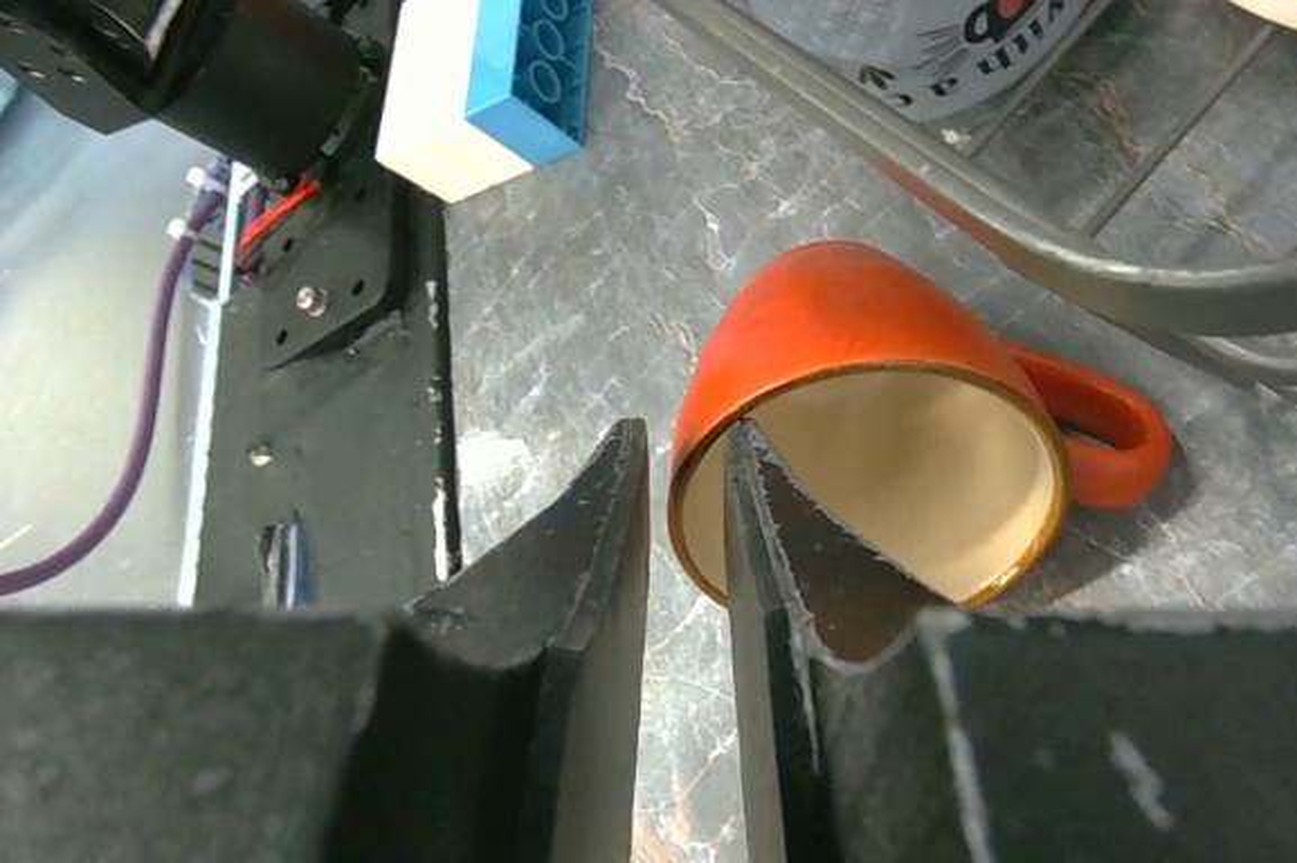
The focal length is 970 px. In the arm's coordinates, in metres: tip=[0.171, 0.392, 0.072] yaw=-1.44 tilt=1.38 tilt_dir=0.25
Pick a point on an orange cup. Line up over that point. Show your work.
Orange cup: pixel (909, 412)
Going straight down, the gripper lands at: (688, 437)
Error right in the picture ≈ 0.024 m
Error up in the picture ≈ 0.009 m
Picture right, in the arm's axes = (cos(yaw), sin(yaw)) = (cos(-1.44), sin(-1.44)) = (0.130, -0.991)
Picture up, in the arm's axes = (-sin(yaw), cos(yaw)) = (0.991, 0.130)
Move = error right · picture right + error up · picture up = 0.024 · (0.130, -0.991) + 0.009 · (0.991, 0.130) = (0.012, -0.023) m
New position = tip + move = (0.171, 0.392) + (0.012, -0.023) = (0.183, 0.369) m
Length of the move = √(0.012² + (-0.023)²) = 0.026 m
Lined up to begin with (within 0.02 m)? 0.026 ≥ 0.02, so no
